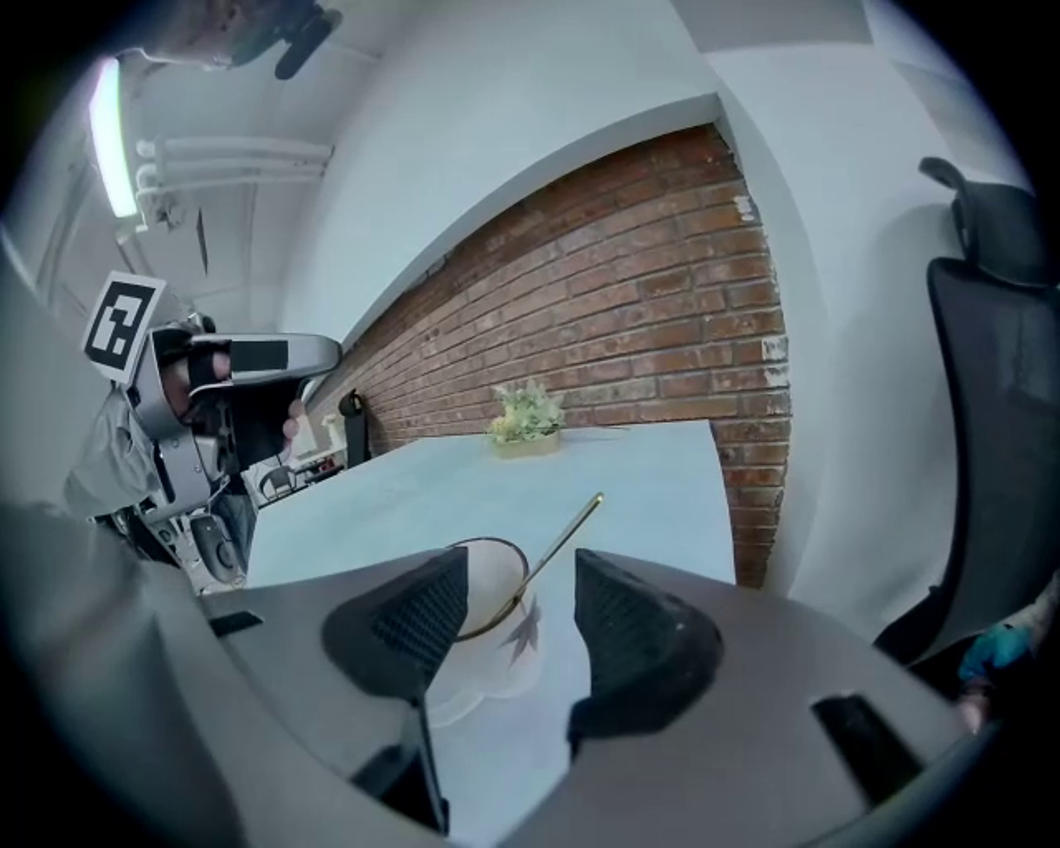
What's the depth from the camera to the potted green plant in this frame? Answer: about 57.9 cm
